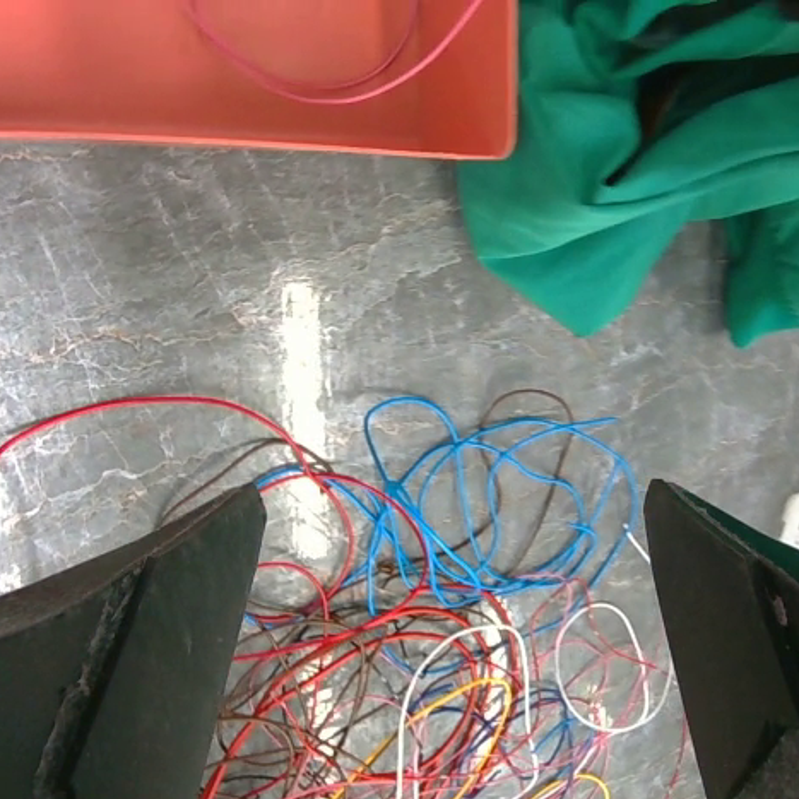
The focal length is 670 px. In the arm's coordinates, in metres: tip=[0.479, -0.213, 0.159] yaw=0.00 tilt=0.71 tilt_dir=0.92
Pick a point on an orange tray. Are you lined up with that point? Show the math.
Orange tray: at (23, 69)
Spot straight below the gripper: (291, 359)
Offset right in the image ≈ -0.075 m
Offset up in the image ≈ 0.100 m
Image right, in the arm's axes = (cos(yaw), sin(yaw)) = (cos(0.00), sin(0.00)) = (1.000, 0.000)
Image up, in the arm's axes = (-sin(yaw), cos(yaw)) = (0.000, 1.000)
Move = offset right × image right + offset up × image up = -0.075 × (1.000, 0.000) + 0.100 × (0.000, 1.000) = (-0.075, 0.100) m
Goal = tip + move = (0.479, -0.213) + (-0.075, 0.100) = (0.404, -0.113) m
Length of the move = √((-0.075)² + 0.100²) = 0.125 m
Lined up (within 0.02 m)? 0.125 ≥ 0.02, so no
